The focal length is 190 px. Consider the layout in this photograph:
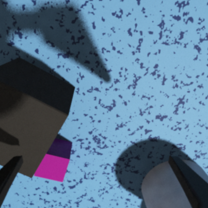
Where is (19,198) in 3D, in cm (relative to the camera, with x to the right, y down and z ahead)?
(-11.3, 12.6, 24.8)

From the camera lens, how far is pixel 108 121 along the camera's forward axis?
0.702 ft

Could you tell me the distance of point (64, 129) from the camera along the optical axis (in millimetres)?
214

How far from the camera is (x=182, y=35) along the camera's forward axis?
0.608 ft

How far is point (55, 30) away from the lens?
175 millimetres

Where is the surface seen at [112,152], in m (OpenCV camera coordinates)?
(0.009, 0.059, 0.231)

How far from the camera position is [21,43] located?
0.18m

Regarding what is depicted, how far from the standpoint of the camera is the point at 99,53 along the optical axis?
18.5 cm

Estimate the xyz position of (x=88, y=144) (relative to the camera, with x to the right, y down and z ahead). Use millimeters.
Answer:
(-19, 47, 224)

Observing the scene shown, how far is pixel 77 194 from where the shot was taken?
25.2 centimetres

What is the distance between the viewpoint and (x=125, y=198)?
26.0 centimetres

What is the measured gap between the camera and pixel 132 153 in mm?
233
